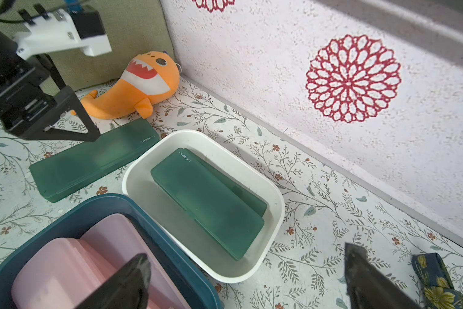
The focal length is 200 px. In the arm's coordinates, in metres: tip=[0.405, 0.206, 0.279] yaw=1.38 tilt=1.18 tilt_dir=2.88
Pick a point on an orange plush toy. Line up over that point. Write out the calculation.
Orange plush toy: at (135, 87)
Where the gripper would land: (219, 308)
Gap right in the image ≈ -0.213 m
Gap up in the image ≈ 0.348 m
Image right, in the arm's axes = (cos(yaw), sin(yaw)) = (cos(1.38), sin(1.38)) = (0.190, 0.982)
Image up, in the arm's axes = (-sin(yaw), cos(yaw)) = (-0.982, 0.190)
Move = gap right × image right + gap up × image up = -0.213 × (0.190, 0.982) + 0.348 × (-0.982, 0.190) = (-0.382, -0.143) m
Goal = tip + move = (0.405, 0.206) + (-0.382, -0.143) = (0.023, 0.063) m
Distance to move = √((-0.382)² + (-0.143)²) = 0.408 m
Lined up already (within 0.02 m)? 0.408 ≥ 0.02, so no
